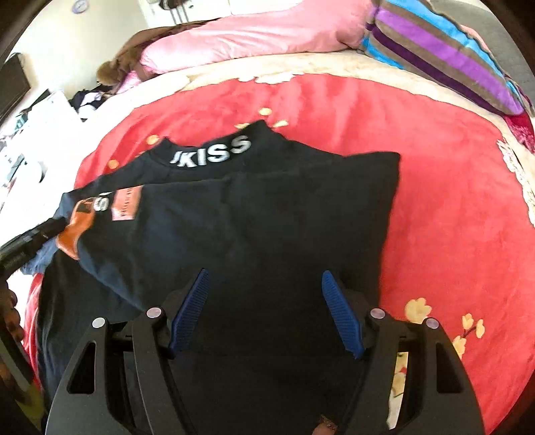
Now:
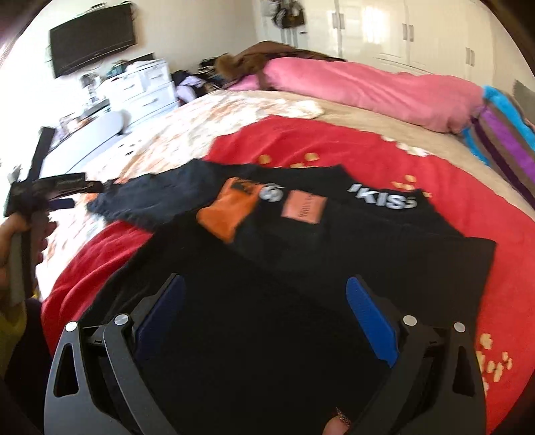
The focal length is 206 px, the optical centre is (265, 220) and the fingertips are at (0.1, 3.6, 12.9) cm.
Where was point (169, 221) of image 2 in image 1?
[51, 261]
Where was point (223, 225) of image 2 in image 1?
[72, 247]
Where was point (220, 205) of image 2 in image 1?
[69, 229]
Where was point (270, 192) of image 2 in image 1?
[99, 203]
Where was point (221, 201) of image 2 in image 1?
[69, 226]
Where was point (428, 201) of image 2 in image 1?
[279, 131]
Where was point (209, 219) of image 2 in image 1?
[66, 246]
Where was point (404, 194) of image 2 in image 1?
[229, 139]
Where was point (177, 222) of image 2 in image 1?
[55, 259]
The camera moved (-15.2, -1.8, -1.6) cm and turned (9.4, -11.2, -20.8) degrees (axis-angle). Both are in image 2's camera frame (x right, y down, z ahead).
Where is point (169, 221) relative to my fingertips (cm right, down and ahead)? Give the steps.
In image 1: (51, 261)
Lens distortion: too large to triangulate
Depth ~ 22.4 cm
Right of the camera ~ -11.5 cm
Down from the camera ~ 0.1 cm
Offset = (right, down, depth) - fingertips = (-11.5, 0.1, 22.4) - (0.1, 3.6, 12.9) = (-11.6, -3.5, 9.5) cm
Between the fingers? no
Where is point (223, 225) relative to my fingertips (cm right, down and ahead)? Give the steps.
In image 1: (72, 247)
Lens distortion: too large to triangulate
Depth ~ 22.0 cm
Right of the camera = (x - centre x) * depth / focal length = (223 - 265) * 22.0 / 206 = -4.5 cm
Down from the camera = (y - centre y) * depth / focal length = (225 - 220) * 22.0 / 206 = 0.5 cm
Offset = (right, down, depth) - fingertips = (-4.5, 0.5, 22.0) - (0.1, 3.6, 12.9) = (-4.6, -3.1, 9.1) cm
Between the fingers? no
